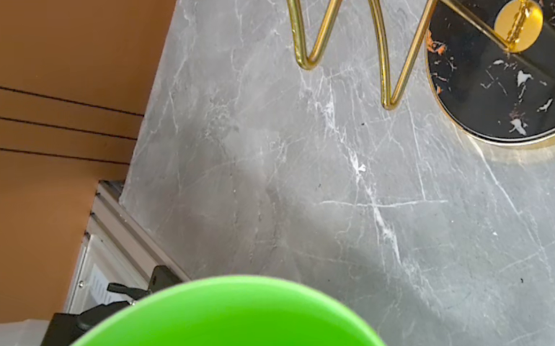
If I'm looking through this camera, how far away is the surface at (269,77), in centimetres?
53.6 centimetres
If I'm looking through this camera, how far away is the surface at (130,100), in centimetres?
78.9 centimetres
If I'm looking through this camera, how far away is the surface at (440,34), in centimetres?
34.5 centimetres
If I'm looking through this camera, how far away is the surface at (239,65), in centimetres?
57.9 centimetres
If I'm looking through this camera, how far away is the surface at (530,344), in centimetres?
29.0 centimetres
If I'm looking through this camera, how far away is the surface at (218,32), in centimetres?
61.8 centimetres
